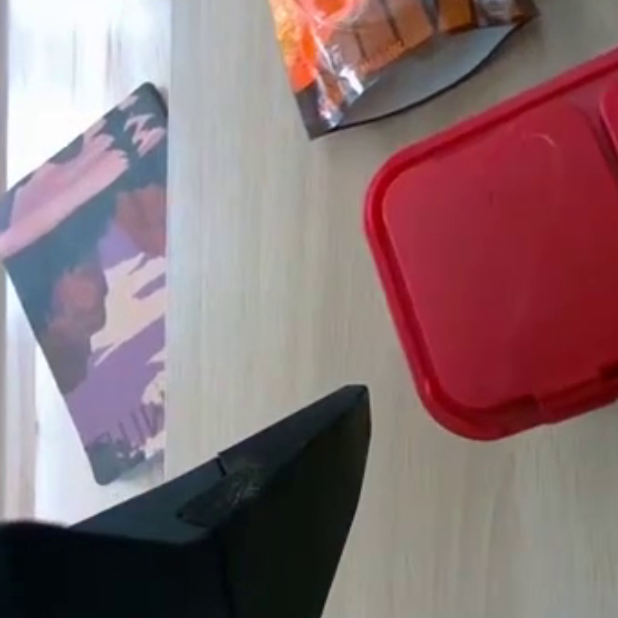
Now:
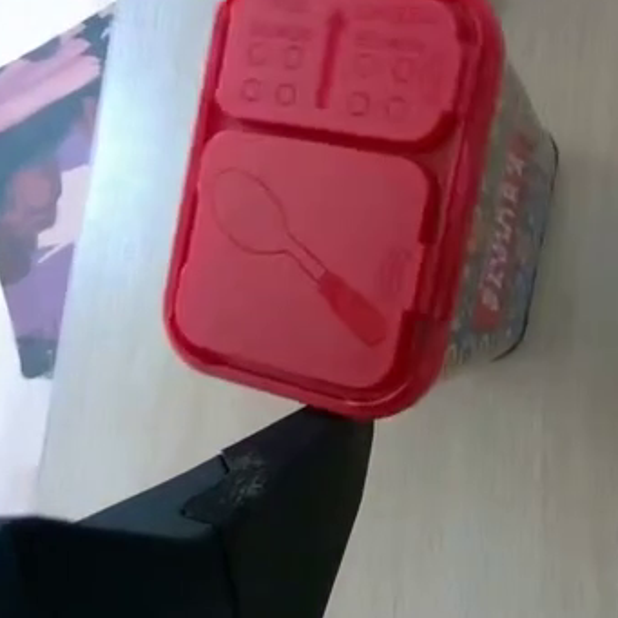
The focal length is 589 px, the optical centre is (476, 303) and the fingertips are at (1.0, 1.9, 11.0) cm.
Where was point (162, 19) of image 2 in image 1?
[221, 129]
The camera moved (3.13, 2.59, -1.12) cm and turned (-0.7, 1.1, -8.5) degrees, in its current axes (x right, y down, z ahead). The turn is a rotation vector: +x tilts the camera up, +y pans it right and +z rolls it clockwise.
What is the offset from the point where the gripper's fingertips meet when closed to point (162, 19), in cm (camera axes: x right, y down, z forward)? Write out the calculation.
In image 1: (221, 129)
Lens distortion: small
With the camera's turn undone = (221, 129) rotated by (0.7, -1.1, 8.5) degrees = (236, 83)
Parallax in x = 236 − 162 = 74 px
Pixels from centre = 236 − 476 = -240 px
Depth = (focal length × move right − pixels from centre × move ahead) / parallax = (589 × 3.13 − (-240) × (-1.12)) / 74 = (1843.57 − 268.8) / 74 = 1574.77 / 74 = 21.3 cm
Right of the camera ≈ -11.6 cm
Down from the camera ≈ -10.4 cm
From the fingertips = (right, down, depth) − fingertips = (-11.6, -10.4, 21.3) − (1.0, 1.9, 11.0) = (-12.6, -12.3, 10.3) cm
Would closing now pinch that exact spot? no
